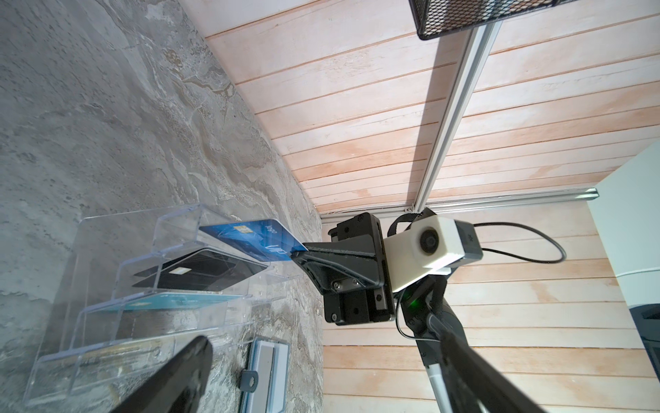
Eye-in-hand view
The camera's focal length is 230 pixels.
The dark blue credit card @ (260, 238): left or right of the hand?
Left!
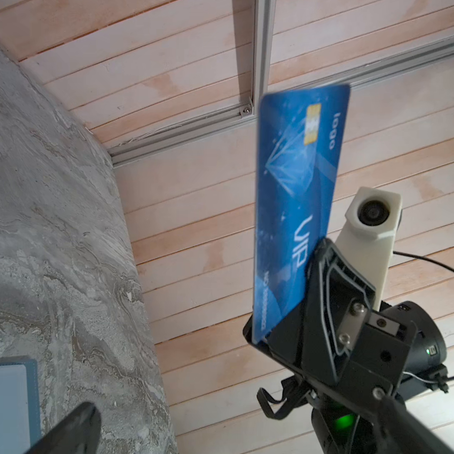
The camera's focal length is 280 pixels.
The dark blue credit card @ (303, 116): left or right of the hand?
Right!
